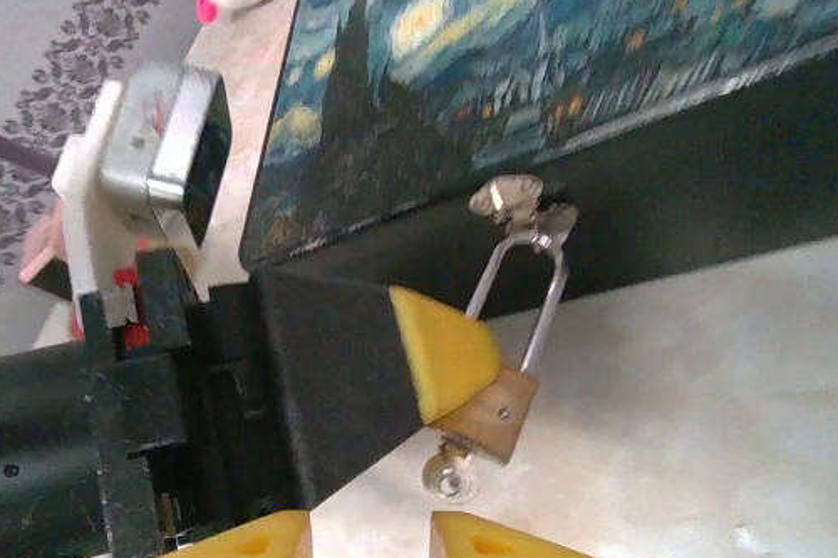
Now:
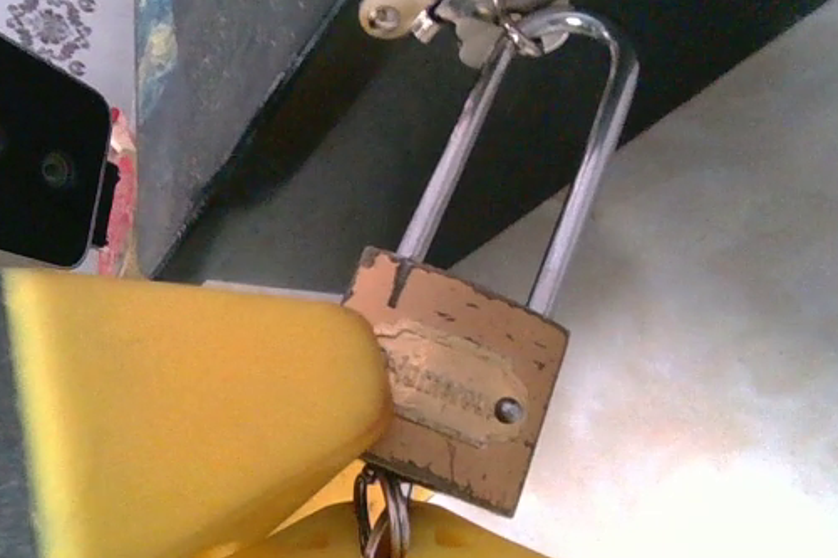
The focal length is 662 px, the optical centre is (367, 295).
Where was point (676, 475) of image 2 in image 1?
[636, 432]
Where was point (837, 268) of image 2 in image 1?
[730, 309]
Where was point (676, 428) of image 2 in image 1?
[636, 404]
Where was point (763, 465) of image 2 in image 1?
[691, 417]
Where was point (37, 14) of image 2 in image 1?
[45, 104]
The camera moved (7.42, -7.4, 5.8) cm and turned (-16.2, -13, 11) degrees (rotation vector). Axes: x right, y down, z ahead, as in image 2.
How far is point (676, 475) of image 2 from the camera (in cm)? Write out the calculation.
Same point in image 1: (636, 432)
Lens distortion: small
Corrected for the turn = (636, 432) rotated by (16.2, 13, -11) degrees = (835, 172)
Shift in y = 172 − 475 = -303 px
Pixels from centre = 172 − 295 = -123 px
Depth = (focal length × move down − pixels from centre × move ahead) / shift = (662 × (-7.4) − (-123) × 5.8) / (-303) = (-4898.8 − (-713.4)) / (-303) = -4185.4 / (-303) = 13.8 cm
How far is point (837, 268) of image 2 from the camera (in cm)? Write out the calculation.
Same point in image 1: (730, 309)
Lens distortion: small
Corrected for the turn = (730, 309) rotated by (16.2, 13, -11) degrees = (962, -2)
Shift in y = -2 − 268 = -270 px
Pixels from centre = -2 − 295 = -297 px
Depth = (focal length × move down − pixels from centre × move ahead) / shift = (662 × (-7.4) − (-297) × 5.8) / (-270) = (-4898.8 − (-1722.6)) / (-270) = -3176.2 / (-270) = 11.8 cm
